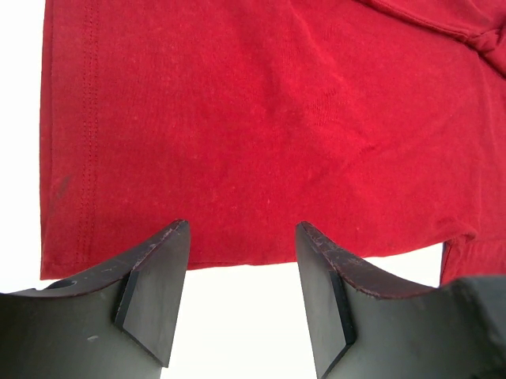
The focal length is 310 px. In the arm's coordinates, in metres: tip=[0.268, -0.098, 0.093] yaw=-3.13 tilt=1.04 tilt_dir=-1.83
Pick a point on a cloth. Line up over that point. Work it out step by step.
Cloth: pixel (245, 118)
Going straight down, the gripper lands at: (200, 225)
Error right in the image: about 0.034 m
Error up in the image: about 0.082 m
Image right, in the arm's axes = (cos(yaw), sin(yaw)) = (cos(-3.13), sin(-3.13)) = (-1.000, -0.012)
Image up, in the arm's axes = (-sin(yaw), cos(yaw)) = (0.012, -1.000)
Move = error right * image right + error up * image up = 0.034 * (-1.000, -0.012) + 0.082 * (0.012, -1.000) = (-0.033, -0.082) m
New position = tip + move = (0.268, -0.098) + (-0.033, -0.082) = (0.235, -0.180) m
Length of the move = sqrt((-0.033)^2 + (-0.082)^2) = 0.088 m
Lined up before the move (within 0.02 m)? 0.088 >= 0.02, so no
